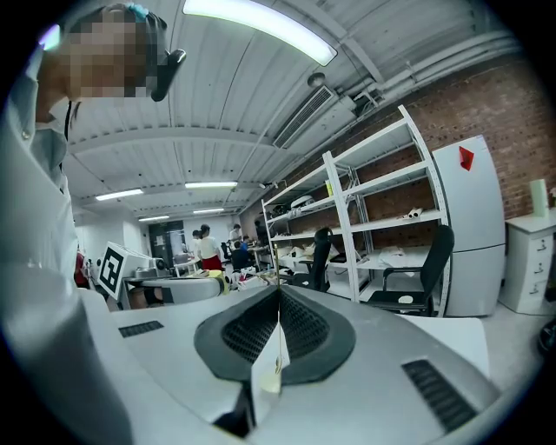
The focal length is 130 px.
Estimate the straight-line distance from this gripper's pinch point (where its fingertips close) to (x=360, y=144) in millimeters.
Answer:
1587

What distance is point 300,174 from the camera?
9.623 feet

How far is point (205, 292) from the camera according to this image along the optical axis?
0.14 m

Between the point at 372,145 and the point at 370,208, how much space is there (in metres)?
0.91

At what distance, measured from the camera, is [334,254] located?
1.78 m

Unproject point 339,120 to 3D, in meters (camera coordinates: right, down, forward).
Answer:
(0.890, -1.519, 1.596)

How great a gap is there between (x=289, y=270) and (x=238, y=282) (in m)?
1.10

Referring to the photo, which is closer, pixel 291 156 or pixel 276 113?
pixel 276 113

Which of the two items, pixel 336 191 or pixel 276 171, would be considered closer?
pixel 336 191

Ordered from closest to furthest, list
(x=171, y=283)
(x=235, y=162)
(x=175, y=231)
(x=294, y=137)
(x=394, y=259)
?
1. (x=171, y=283)
2. (x=394, y=259)
3. (x=294, y=137)
4. (x=235, y=162)
5. (x=175, y=231)

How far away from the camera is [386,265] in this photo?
1.04m

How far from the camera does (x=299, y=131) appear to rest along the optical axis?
6.211 ft

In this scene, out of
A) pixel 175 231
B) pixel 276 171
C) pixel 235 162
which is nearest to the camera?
pixel 235 162

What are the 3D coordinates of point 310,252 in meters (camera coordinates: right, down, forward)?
(0.475, 0.496, 1.992)

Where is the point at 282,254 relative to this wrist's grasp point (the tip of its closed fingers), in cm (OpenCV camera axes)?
(6.6, 72.1, 287.1)

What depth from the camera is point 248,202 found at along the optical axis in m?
5.59

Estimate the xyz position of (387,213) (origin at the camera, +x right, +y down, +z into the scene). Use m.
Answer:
(1.477, -0.104, 1.520)

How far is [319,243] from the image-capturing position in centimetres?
128.9

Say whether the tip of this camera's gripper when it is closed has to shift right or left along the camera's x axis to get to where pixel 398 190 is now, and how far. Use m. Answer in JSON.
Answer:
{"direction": "right", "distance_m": 1.555}

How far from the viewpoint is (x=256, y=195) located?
5.00m

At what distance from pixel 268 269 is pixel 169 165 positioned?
3332 mm

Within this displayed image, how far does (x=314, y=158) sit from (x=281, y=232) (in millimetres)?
2067

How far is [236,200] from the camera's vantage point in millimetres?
5398

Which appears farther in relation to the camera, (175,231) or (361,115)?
(175,231)

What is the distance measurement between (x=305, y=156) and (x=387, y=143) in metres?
1.63

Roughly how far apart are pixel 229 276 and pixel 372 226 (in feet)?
10.68

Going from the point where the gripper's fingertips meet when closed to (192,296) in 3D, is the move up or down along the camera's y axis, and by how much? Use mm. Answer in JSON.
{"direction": "down", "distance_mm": 43}
